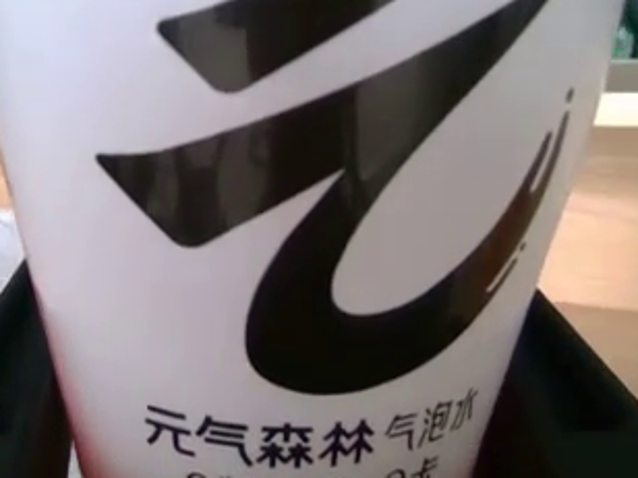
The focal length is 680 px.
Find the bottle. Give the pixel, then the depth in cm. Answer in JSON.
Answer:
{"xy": [307, 255], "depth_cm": 6.1}

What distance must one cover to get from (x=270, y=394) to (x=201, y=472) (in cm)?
1.4

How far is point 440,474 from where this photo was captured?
84mm

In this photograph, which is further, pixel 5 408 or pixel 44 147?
pixel 5 408

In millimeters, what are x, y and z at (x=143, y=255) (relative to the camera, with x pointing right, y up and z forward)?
(-16, -2, 61)

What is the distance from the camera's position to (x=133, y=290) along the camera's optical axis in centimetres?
6.3

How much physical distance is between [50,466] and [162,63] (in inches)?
2.22

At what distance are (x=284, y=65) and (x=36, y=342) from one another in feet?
0.191

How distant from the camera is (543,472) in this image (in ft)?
0.265

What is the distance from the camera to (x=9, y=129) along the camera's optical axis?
2.43 inches

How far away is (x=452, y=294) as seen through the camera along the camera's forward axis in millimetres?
68

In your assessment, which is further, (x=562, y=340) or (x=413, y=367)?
(x=562, y=340)

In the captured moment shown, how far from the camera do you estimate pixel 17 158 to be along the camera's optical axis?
63mm

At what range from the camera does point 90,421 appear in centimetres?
7.8

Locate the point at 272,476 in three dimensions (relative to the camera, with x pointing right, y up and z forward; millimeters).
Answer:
(-5, -26, 74)

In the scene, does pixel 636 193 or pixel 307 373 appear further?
pixel 636 193

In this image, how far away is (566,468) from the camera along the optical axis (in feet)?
0.258
